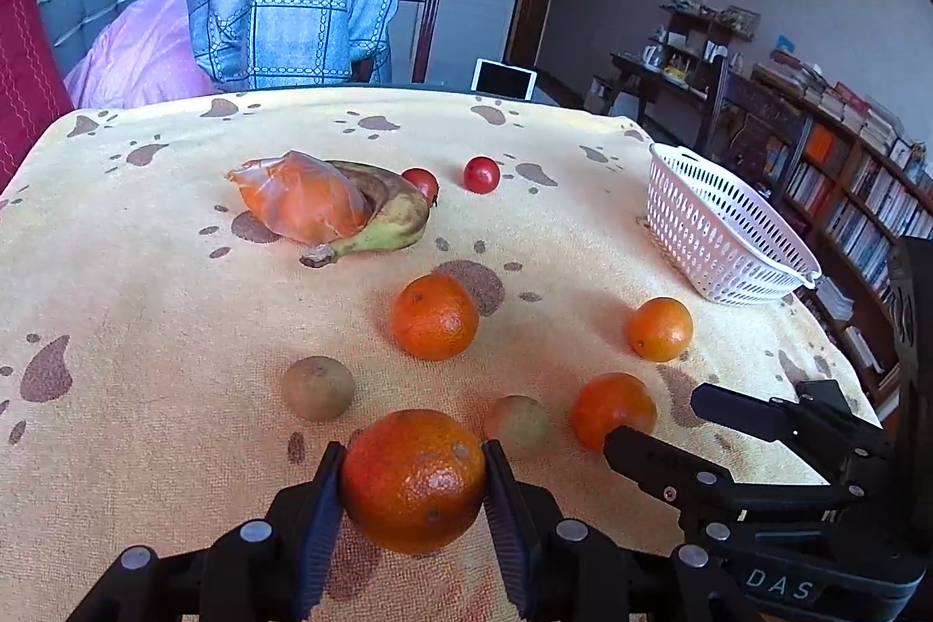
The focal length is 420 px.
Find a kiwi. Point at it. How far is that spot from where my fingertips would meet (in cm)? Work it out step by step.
Where the fingertips would meet: at (412, 454), depth ≈ 13.1 cm
Kiwi: at (317, 385), depth ≈ 15.8 cm
Ahead = object depth - fingertip depth = 15.8 - 13.1 = 2.7 cm
Right of the fingertips ≈ -3.7 cm
Down from the fingertips ≈ -1.9 cm
Distance = √(ahead² + right² + down²) = √(2.7² + (-3.7)² + (-1.9)²) = 5.0 cm
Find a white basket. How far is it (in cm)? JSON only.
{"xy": [722, 234], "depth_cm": 21.8}
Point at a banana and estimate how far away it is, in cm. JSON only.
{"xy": [400, 209], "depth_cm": 22.0}
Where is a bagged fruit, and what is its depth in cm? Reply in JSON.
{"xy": [299, 197], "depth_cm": 20.2}
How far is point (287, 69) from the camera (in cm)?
55.0
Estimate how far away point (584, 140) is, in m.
0.450
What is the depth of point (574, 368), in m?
0.210
